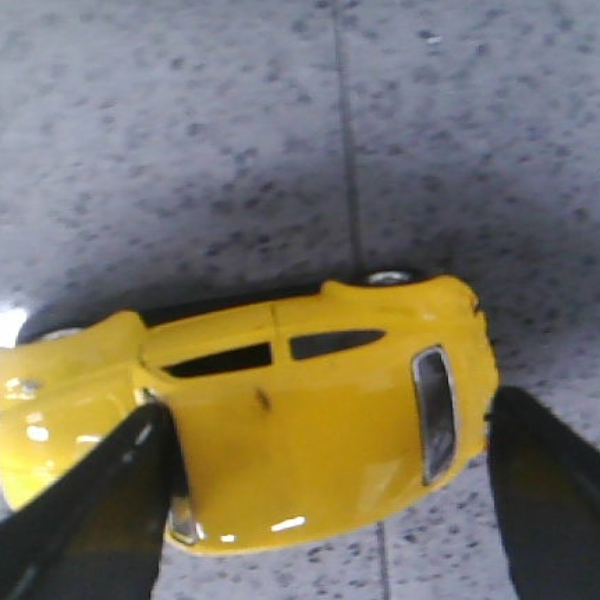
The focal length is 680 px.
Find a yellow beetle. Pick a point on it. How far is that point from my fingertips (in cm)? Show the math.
Where the fingertips would meet: at (341, 449), depth ≈ 11.7 cm
Yellow beetle: at (326, 408), depth ≈ 11.2 cm
Forward = object depth - fingertip depth = 11.2 - 11.7 = -0.5 cm
Right of the fingertips ≈ -0.3 cm
Down from the fingertips ≈ -0.8 cm
Distance = sqrt(forward^2 + right^2 + down^2) = sqrt((-0.5)^2 + (-0.3)^2 + (-0.8)^2) = 1.0 cm
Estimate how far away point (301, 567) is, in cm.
16.4
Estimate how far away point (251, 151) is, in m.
0.146
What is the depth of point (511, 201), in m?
0.156
